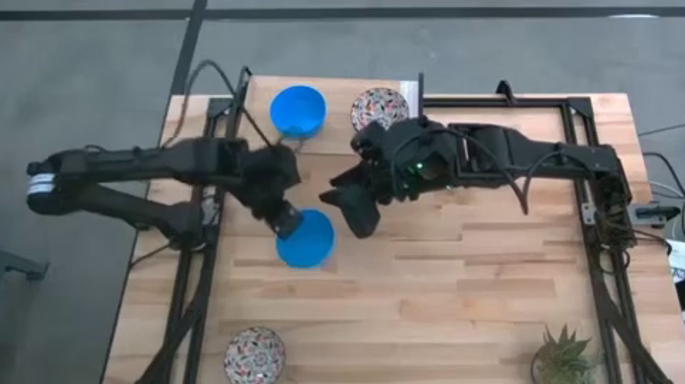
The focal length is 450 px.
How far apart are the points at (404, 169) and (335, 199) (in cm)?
11.8
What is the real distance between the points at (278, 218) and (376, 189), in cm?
25.7
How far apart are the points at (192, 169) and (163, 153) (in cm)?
5.6
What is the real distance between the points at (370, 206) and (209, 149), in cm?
29.0
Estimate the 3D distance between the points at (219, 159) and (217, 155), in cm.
0.7
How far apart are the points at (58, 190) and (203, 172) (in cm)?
21.4
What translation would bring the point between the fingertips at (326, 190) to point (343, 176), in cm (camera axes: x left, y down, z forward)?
-2.5, -2.1, 0.4
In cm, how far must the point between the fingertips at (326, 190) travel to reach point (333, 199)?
4.0
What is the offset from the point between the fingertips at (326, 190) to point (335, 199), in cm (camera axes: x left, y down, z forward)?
-1.7, 1.0, -3.7
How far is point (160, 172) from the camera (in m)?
0.690
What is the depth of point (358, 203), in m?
0.563
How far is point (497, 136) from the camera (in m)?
0.565
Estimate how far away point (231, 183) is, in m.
0.717
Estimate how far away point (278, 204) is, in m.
0.835
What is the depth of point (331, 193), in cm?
64.5
